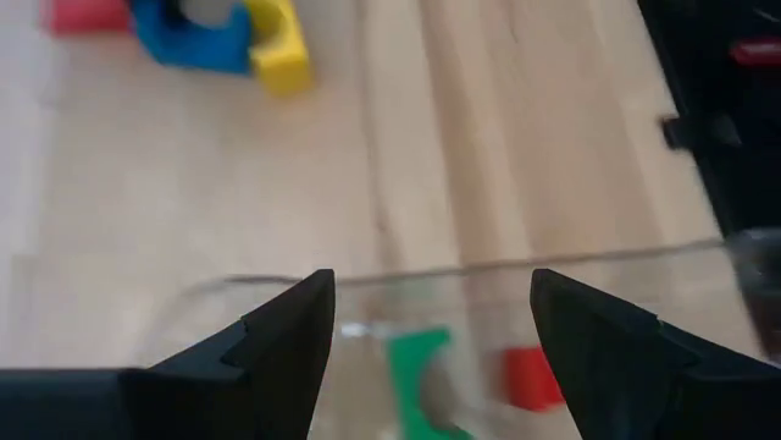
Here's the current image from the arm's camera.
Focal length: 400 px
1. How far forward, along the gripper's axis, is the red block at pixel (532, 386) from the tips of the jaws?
~5.7 centimetres.
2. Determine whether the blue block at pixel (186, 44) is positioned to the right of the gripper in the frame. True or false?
False.
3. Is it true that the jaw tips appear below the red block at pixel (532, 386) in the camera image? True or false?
False.
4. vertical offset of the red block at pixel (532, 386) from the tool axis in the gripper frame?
8.5 centimetres down.
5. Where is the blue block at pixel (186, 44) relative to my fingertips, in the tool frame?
13.7 centimetres to the left, then 7.7 centimetres up, then 16.3 centimetres forward.
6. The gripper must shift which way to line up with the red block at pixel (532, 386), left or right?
Right.
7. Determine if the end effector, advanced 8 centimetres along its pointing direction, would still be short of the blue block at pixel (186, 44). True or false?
True.
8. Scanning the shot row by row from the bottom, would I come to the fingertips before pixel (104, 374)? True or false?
False.
